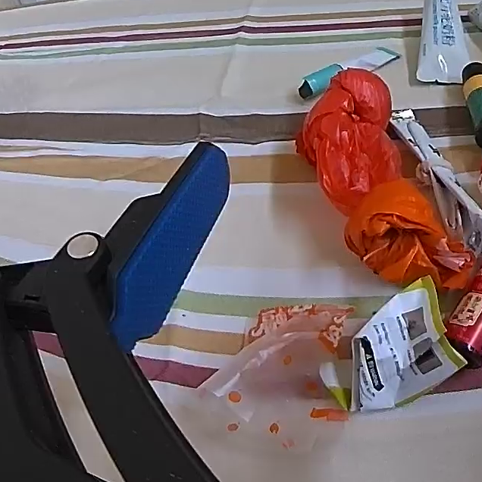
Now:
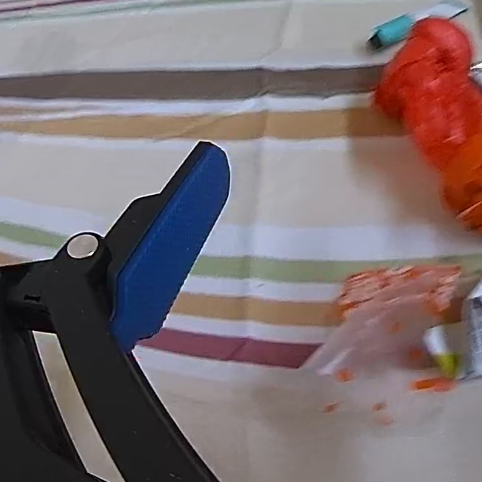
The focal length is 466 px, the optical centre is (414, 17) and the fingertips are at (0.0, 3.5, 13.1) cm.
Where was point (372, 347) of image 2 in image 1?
[265, 375]
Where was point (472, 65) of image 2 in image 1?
[393, 114]
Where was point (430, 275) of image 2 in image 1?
[326, 314]
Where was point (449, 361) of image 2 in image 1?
[343, 394]
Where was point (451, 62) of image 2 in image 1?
[366, 113]
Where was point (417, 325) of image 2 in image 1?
[313, 359]
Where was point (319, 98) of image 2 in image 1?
[249, 145]
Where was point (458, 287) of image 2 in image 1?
[347, 327]
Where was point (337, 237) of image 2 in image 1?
[256, 275]
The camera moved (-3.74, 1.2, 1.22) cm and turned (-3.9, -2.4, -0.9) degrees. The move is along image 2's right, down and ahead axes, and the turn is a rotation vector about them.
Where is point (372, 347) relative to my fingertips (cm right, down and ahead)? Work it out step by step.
Same point in image 1: (265, 375)
Lens distortion: too large to triangulate
Depth by eye ~ 12.9 cm
Right of the camera ~ -1.4 cm
Down from the camera ~ 11.3 cm
From the fingertips = (right, down, depth) - fingertips = (-1.4, 11.3, 12.9) - (0.0, 3.5, 13.1) = (-1.4, 7.8, -0.2) cm
Would closing now pinch that exact spot? no
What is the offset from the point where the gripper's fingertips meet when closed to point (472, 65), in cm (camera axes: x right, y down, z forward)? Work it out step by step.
Same point in image 1: (393, 114)
Lens distortion: small
Corrected for the turn = (393, 114) rotated by (3.9, 2.4, 0.9) degrees = (411, 81)
Disparity in x = 411 - 472 = -61 px
Pixels from centre = 411 - 414 = -3 px
Depth = (focal length * move right - pixels from centre * move ahead) / disparity = (466 * (-3.74) - (-3) * 1.22) / (-61) = (-1742.84 - (-3.66)) / (-61) = -1739.18 / (-61) = 28.5 cm
Right of the camera = (x - centre x) * depth / focal length = (472 - 414) * 28.5 / 466 = 3.5 cm
Down from the camera = (y - centre y) * depth / focal length = (65 - 17) * 28.5 / 466 = 2.9 cm
From the fingertips = (right, down, depth) - fingertips = (3.5, 2.9, 28.5) - (0.0, 3.5, 13.1) = (3.5, -0.6, 15.4) cm
Would closing now pinch that exact spot? no
